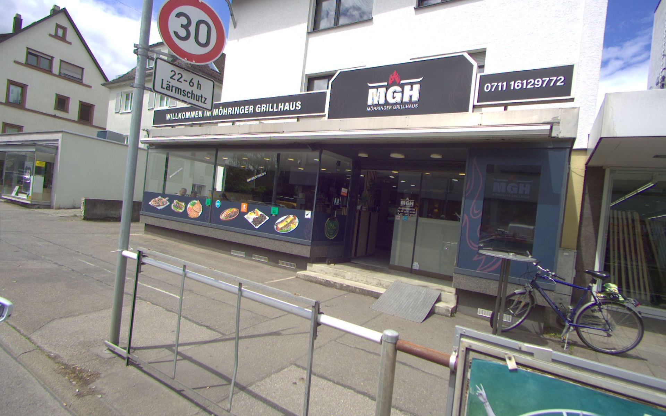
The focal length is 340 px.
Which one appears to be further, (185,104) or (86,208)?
(86,208)

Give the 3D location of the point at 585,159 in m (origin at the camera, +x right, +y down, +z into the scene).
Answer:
(5.21, -1.16, 7.11)

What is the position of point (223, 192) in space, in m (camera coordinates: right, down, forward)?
(-3.91, -0.82, 12.06)

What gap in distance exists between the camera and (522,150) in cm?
516

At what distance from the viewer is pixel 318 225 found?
7.24 m

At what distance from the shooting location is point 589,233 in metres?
7.12

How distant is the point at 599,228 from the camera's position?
6.99 m

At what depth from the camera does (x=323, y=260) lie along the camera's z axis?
752 centimetres

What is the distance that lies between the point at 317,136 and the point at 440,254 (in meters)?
3.44

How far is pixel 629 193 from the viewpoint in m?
9.04

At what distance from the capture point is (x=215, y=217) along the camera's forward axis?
8.73 meters

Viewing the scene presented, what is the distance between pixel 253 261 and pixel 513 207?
18.3 ft

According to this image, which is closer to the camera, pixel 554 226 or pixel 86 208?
pixel 554 226

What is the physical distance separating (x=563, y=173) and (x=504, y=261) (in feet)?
4.85

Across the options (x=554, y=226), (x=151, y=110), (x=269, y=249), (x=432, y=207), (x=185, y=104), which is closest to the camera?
(x=185, y=104)

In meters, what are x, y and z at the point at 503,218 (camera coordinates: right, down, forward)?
(2.61, 0.03, 5.28)

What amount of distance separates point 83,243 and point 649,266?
13208mm

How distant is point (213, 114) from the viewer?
137 inches

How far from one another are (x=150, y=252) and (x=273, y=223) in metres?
3.02

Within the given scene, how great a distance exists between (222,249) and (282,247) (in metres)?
2.09

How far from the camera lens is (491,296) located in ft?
17.6

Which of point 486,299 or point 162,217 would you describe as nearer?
point 486,299

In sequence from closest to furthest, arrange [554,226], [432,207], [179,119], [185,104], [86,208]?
1. [185,104]
2. [554,226]
3. [179,119]
4. [86,208]
5. [432,207]
